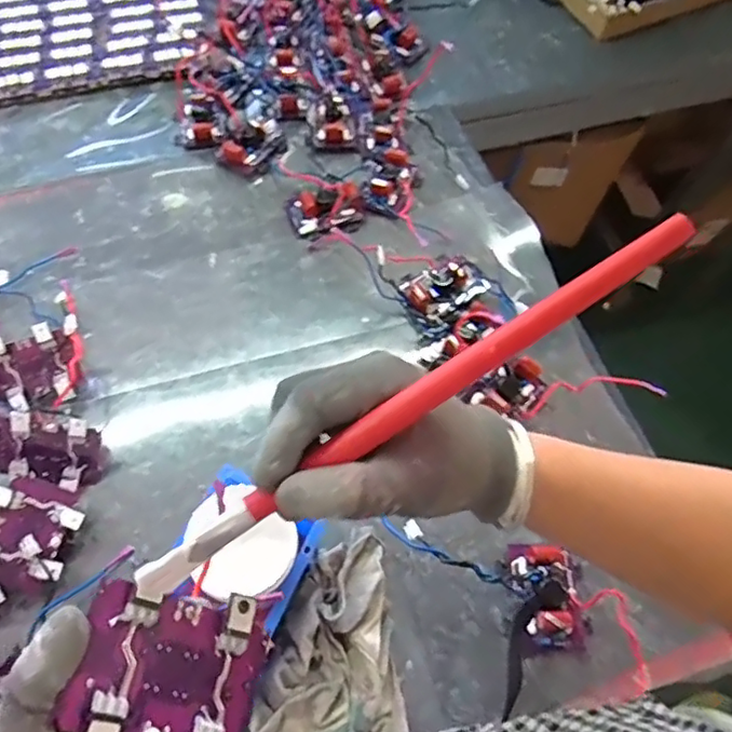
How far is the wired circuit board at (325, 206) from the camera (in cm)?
83.1
